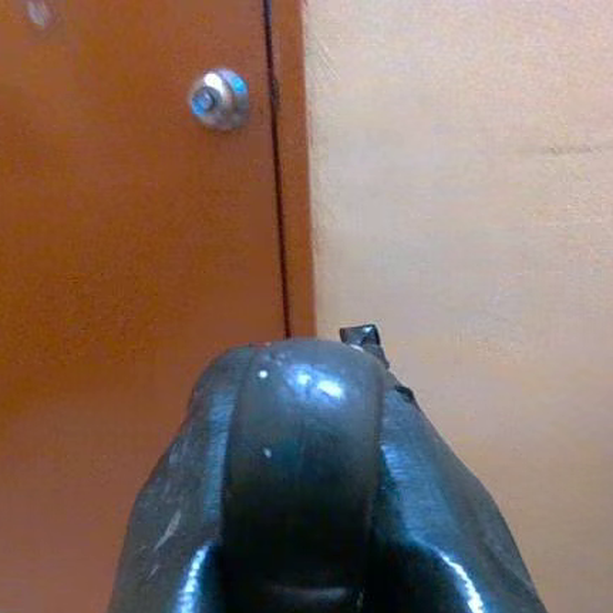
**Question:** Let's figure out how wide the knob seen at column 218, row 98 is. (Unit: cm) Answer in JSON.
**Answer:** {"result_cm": 6.2}

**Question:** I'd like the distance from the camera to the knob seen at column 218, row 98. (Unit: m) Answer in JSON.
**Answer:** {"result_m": 0.595}

